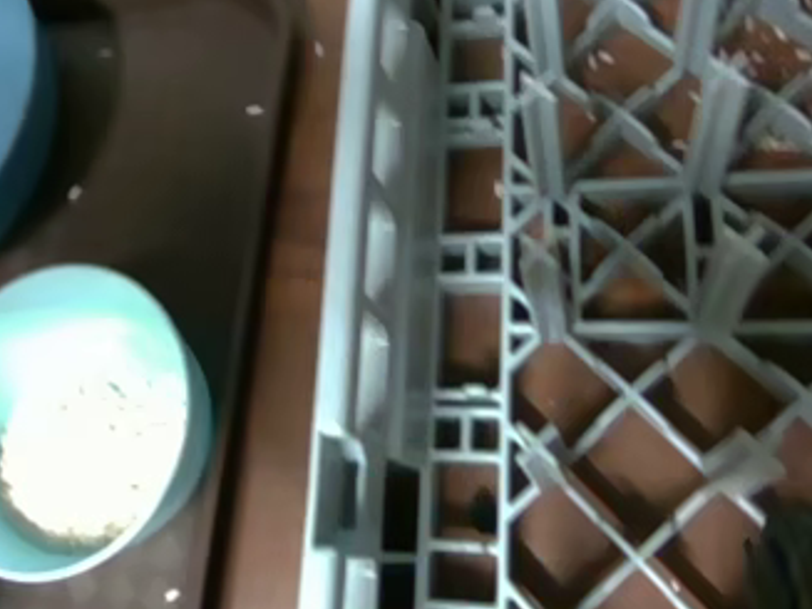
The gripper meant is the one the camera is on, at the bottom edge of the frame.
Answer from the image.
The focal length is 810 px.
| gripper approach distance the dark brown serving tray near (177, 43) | 35 cm |
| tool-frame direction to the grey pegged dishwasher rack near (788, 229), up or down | Down |
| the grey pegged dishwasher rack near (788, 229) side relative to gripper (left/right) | Right |
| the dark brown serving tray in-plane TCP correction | 8 cm left, 1 cm up |
